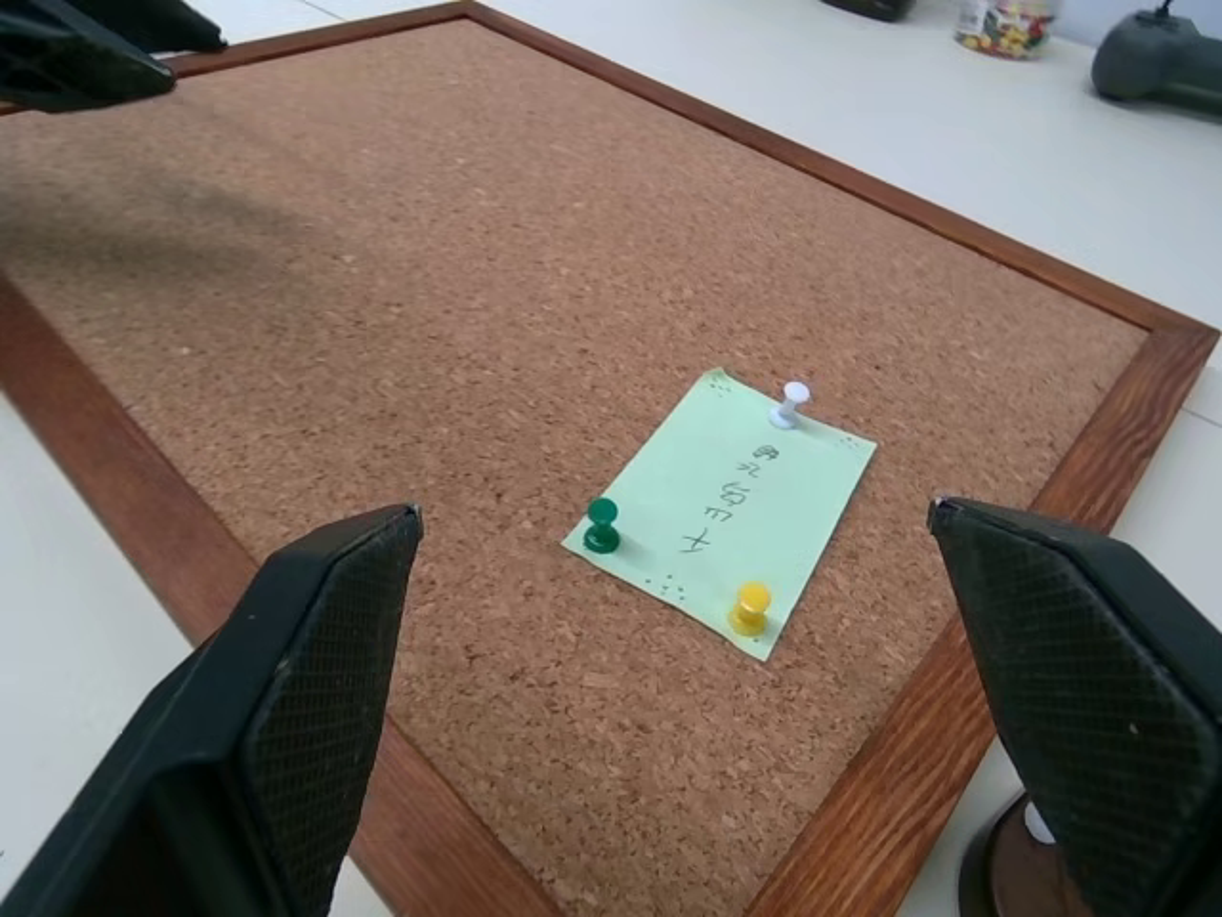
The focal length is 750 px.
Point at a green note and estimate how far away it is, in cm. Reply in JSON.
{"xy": [732, 501], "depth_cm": 18.2}
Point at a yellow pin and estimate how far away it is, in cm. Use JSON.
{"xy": [749, 616], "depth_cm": 15.3}
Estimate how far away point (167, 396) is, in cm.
18.9
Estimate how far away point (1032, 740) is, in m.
0.08
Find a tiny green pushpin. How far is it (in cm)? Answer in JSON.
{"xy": [600, 539], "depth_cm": 17.0}
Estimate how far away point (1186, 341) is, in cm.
25.0
